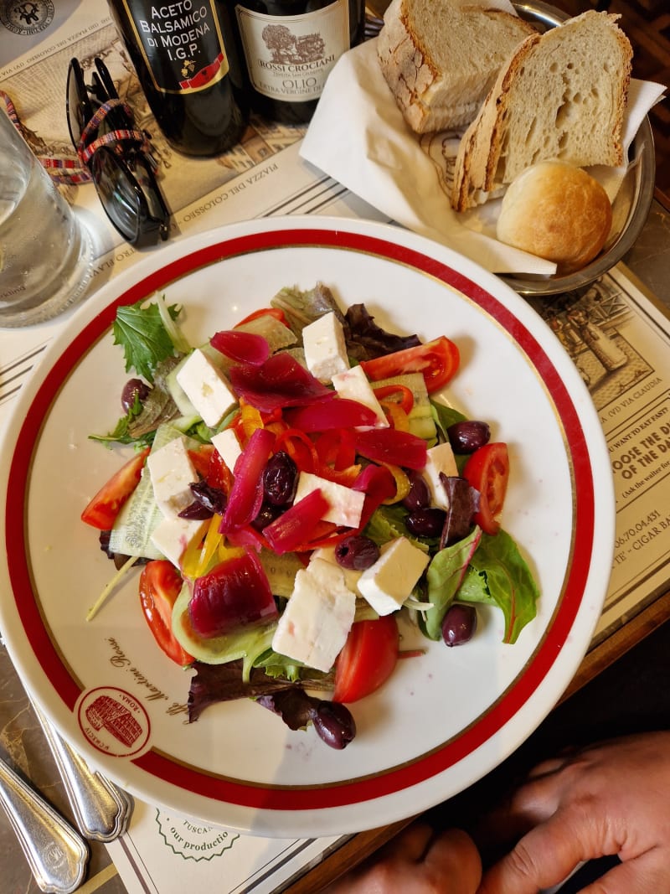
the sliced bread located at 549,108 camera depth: 44.2 cm
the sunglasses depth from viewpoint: 44.4 cm
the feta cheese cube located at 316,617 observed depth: 35.9 cm
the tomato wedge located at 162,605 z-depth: 38.5 cm
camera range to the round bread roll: 41.2 cm
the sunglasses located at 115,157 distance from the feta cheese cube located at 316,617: 27.6 cm
